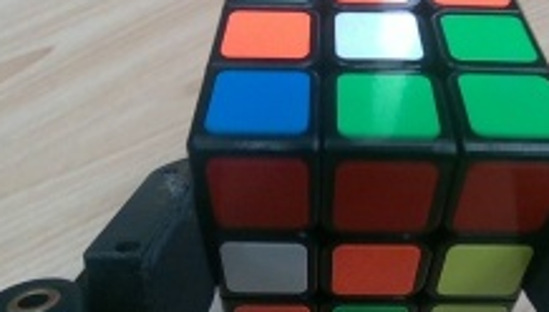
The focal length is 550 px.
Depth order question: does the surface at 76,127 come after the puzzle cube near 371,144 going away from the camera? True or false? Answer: true
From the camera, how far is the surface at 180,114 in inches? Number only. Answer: 8.0
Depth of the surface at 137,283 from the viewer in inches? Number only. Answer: 2.8
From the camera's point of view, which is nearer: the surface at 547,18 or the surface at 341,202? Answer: surface at 341,202
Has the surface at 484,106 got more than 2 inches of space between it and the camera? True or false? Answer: true
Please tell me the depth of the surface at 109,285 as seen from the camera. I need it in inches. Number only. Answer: 2.8
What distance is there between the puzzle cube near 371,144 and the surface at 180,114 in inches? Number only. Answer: 5.4
